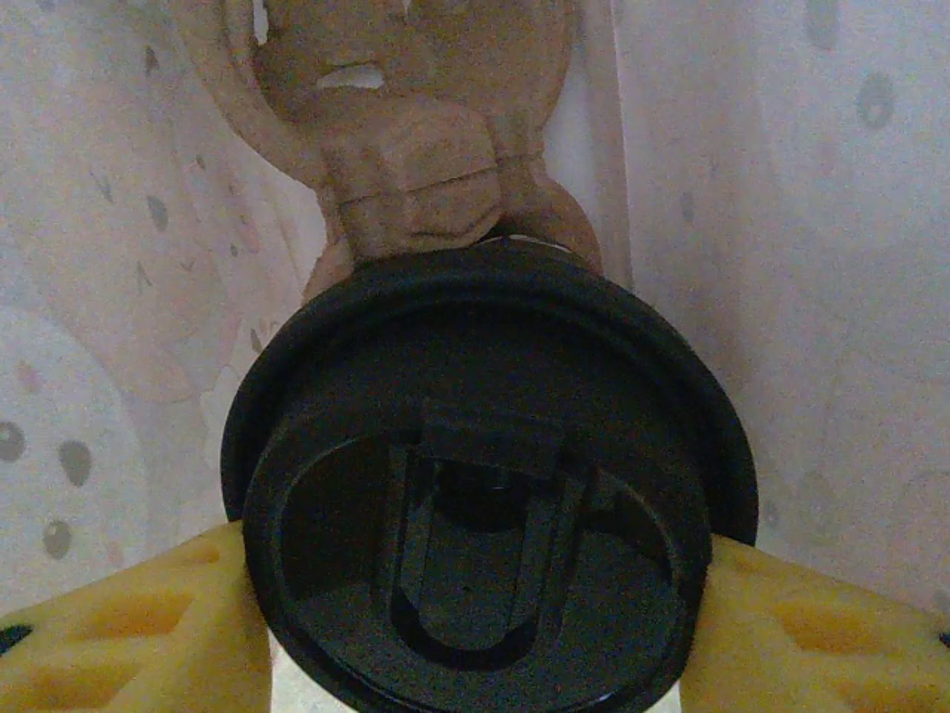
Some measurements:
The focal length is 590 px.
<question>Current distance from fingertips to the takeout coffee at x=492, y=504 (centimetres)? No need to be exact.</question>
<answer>The takeout coffee at x=492, y=504 is 2 centimetres away.</answer>
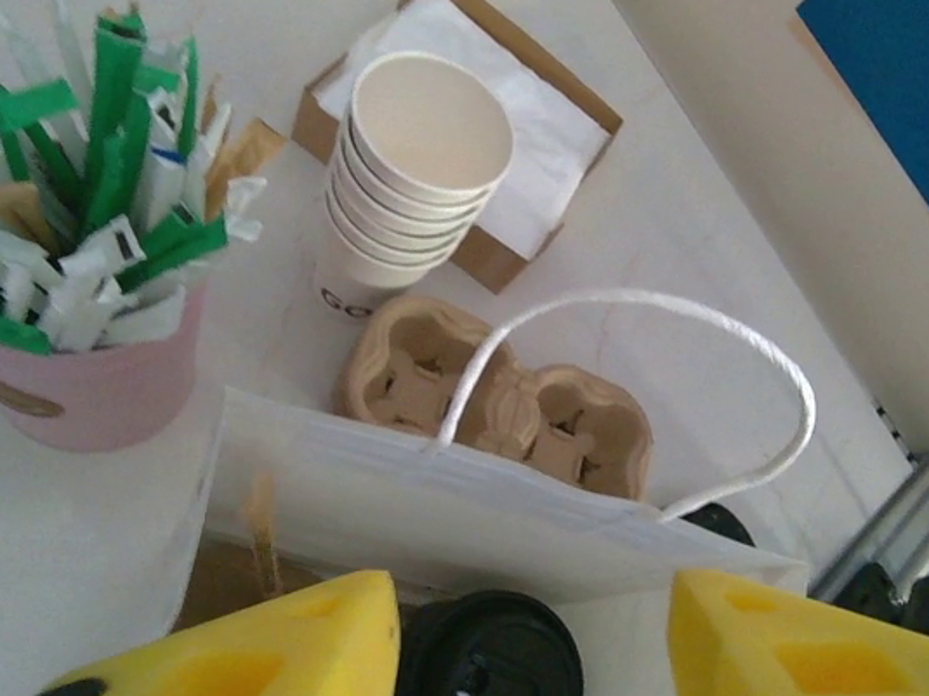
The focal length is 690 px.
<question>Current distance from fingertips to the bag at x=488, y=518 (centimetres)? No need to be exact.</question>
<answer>The bag at x=488, y=518 is 17 centimetres away.</answer>
